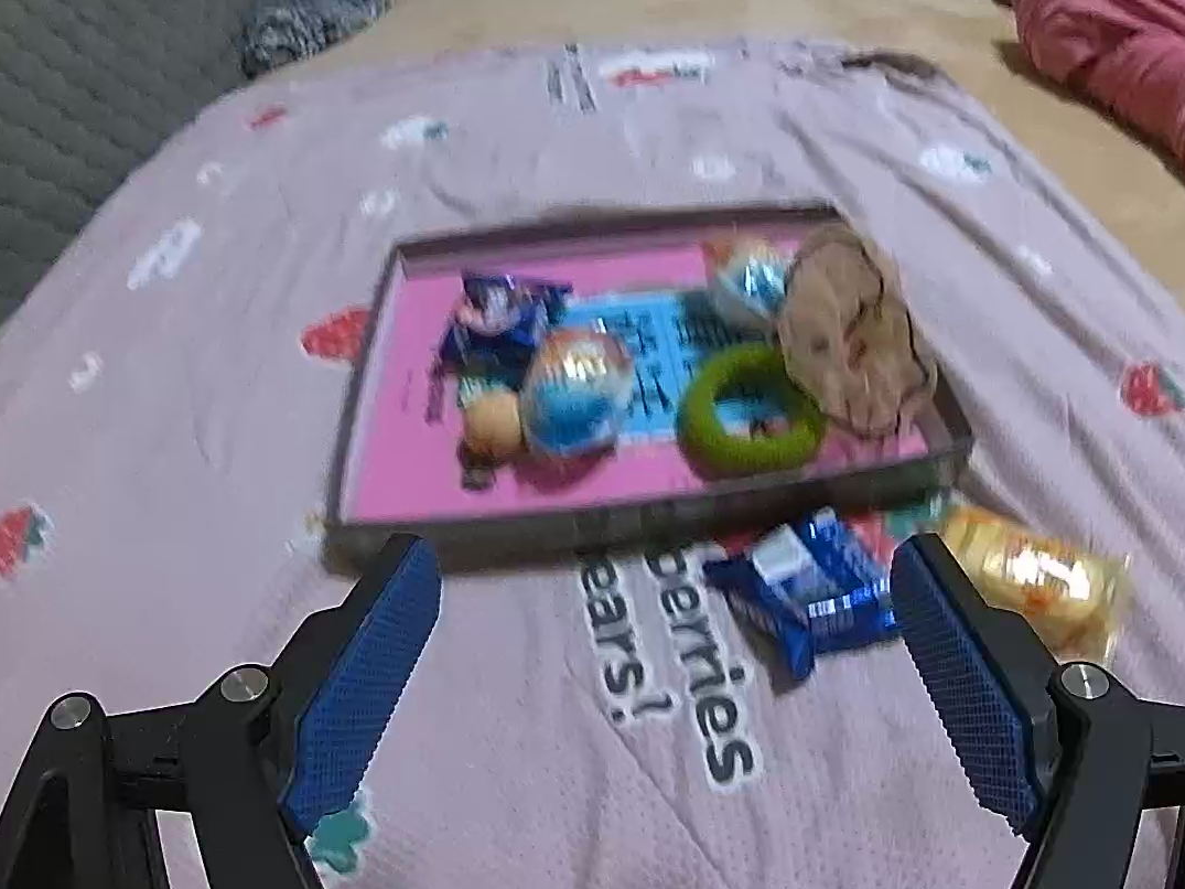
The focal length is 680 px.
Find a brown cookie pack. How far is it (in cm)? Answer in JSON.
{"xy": [849, 330], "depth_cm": 33.2}
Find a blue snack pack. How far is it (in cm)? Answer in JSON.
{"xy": [810, 589], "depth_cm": 25.1}
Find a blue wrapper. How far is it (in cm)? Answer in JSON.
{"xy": [506, 316], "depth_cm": 37.5}
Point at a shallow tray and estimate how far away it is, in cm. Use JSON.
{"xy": [616, 526], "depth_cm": 28.9}
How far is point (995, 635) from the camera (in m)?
0.082
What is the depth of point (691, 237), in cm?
46.1
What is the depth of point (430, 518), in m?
0.272
